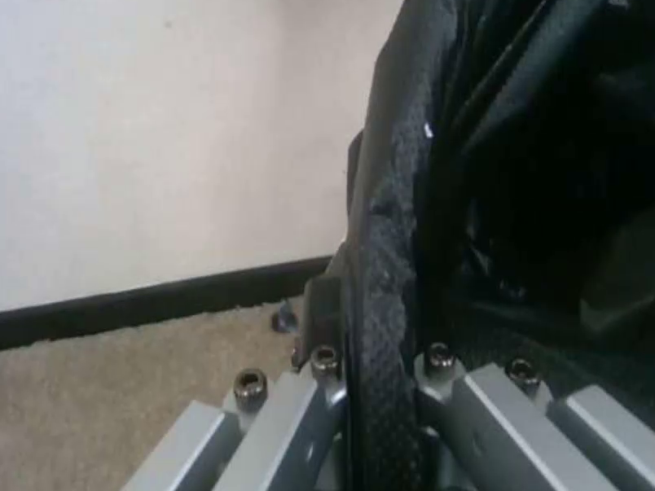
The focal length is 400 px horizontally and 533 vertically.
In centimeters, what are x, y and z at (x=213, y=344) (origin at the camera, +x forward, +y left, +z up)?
(57.9, 16.4, -10.8)

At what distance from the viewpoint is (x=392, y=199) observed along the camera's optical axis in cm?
7.7

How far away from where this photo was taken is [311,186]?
1.749 ft

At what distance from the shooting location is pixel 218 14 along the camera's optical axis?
38.3 centimetres

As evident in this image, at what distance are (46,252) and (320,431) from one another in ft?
1.80

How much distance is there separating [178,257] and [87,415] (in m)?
0.19

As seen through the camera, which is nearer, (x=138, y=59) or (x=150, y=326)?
(x=138, y=59)

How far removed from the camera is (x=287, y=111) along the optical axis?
1.517 ft

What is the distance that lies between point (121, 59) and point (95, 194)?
0.452 ft

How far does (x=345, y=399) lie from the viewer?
0.238 feet

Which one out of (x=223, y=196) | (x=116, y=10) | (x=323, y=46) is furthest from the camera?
(x=223, y=196)

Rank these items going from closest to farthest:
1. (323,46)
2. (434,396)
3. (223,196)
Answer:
1. (434,396)
2. (323,46)
3. (223,196)

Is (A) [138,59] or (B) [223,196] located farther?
(B) [223,196]

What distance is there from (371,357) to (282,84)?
0.40 meters

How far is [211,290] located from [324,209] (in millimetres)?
189

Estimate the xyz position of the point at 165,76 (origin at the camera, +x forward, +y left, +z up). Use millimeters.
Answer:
(406, 166, 130)

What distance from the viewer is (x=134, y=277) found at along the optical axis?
1.798 ft

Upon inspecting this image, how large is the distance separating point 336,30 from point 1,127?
1.134 feet

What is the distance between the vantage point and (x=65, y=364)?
550 millimetres

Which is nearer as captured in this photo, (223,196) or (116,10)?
(116,10)

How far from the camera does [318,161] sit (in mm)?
511

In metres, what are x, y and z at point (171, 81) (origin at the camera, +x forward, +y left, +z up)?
(0.411, 0.162, 0.128)

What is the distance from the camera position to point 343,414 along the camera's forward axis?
0.240 ft
